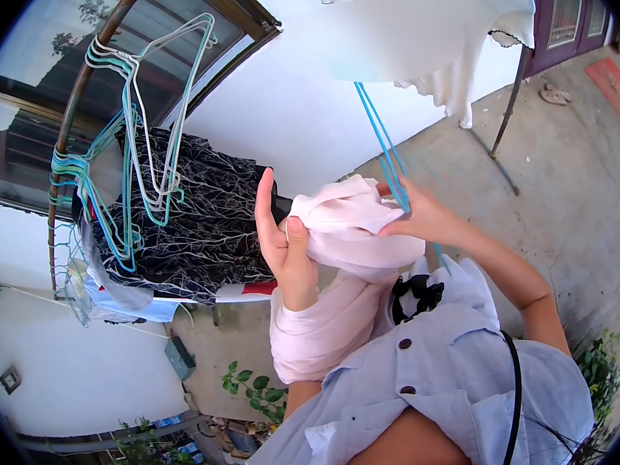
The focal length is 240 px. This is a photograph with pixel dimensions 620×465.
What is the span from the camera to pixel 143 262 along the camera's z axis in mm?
386

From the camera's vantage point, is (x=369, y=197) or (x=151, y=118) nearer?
(x=369, y=197)

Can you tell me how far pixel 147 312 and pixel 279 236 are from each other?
738 mm

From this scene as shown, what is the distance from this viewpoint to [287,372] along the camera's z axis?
1.073 ft

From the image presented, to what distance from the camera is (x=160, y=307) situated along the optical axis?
25.93 inches

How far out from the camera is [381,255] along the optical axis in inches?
13.74

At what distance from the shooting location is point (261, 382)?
85.1 centimetres

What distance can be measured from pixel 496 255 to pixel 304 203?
260 millimetres

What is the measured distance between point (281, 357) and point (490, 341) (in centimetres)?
28.3

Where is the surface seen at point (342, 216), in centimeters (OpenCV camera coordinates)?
(2.9, -1.5, 21.4)

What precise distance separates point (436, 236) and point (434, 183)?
1.206 m

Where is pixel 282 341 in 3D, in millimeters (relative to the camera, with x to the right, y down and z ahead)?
(-39, 153, 311)

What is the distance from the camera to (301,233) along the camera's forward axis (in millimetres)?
226

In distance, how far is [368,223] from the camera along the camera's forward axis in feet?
0.786

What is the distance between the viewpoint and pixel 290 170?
1078 millimetres

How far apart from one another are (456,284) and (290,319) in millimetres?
315

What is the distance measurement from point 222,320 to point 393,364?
6.758 feet

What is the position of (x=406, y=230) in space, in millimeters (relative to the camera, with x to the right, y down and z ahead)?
(119, -3, 278)

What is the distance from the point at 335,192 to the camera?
22.1 centimetres
